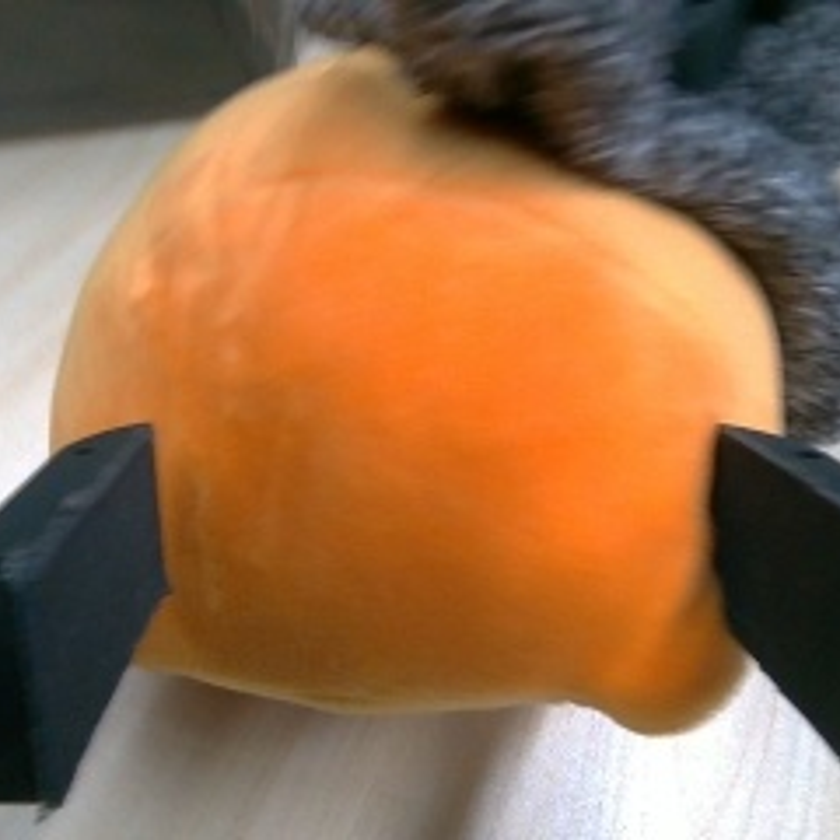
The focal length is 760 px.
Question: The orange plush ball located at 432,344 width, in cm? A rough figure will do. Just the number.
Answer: 8

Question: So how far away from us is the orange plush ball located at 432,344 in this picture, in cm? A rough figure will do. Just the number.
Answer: 8

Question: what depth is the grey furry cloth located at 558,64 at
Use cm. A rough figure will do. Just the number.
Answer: 9

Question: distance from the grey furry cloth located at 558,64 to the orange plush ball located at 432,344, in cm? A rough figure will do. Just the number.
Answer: 4

